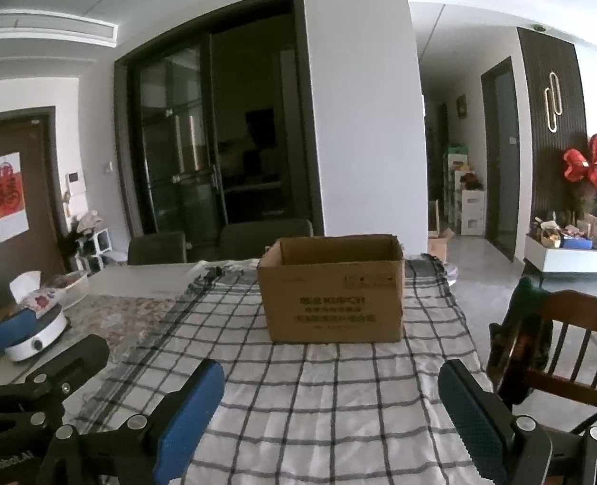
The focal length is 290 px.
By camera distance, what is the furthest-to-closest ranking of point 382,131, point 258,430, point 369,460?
1. point 382,131
2. point 258,430
3. point 369,460

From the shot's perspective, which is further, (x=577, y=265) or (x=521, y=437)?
(x=577, y=265)

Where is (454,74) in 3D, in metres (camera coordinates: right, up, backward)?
(2.055, 2.437, -3.166)

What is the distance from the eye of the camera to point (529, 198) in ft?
6.273

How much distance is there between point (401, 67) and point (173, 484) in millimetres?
1770

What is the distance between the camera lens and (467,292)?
1946 millimetres

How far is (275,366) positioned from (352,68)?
4.970 feet

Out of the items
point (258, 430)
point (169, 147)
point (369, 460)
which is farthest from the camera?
point (169, 147)

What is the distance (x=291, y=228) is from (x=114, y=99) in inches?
78.16

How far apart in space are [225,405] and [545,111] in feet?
9.183

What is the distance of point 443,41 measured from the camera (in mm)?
2283

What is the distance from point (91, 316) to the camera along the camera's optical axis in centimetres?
70.0

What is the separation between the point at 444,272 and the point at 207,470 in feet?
2.222

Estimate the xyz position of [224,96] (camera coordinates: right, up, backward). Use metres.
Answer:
(-0.508, 0.978, -1.742)

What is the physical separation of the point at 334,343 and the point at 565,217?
2.555 metres

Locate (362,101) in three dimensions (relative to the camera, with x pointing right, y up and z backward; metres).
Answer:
(0.318, 0.766, -1.417)

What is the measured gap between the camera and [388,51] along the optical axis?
1.296 meters

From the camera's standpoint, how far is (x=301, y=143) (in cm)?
170.1

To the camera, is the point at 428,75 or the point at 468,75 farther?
the point at 428,75

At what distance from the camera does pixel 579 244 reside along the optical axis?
1.487 metres

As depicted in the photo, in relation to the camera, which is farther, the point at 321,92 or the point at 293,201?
the point at 293,201

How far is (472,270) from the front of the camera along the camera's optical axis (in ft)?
7.479

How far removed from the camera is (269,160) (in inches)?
72.67
